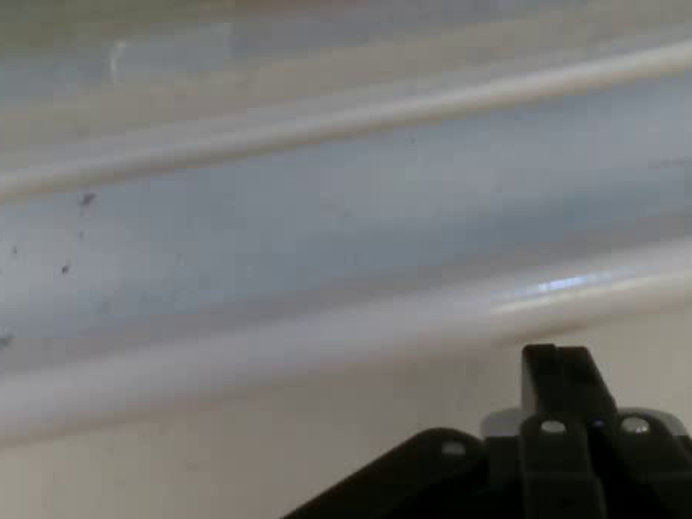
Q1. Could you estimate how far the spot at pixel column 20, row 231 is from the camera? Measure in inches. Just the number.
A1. 13.4

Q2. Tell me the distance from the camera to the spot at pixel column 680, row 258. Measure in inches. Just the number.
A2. 7.3

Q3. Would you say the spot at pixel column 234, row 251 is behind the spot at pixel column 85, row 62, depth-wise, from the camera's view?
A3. No.

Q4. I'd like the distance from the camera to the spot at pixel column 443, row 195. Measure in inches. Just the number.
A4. 13.1

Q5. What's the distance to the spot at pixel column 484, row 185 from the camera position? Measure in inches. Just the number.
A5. 13.1

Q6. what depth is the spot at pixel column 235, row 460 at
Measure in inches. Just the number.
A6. 11.4

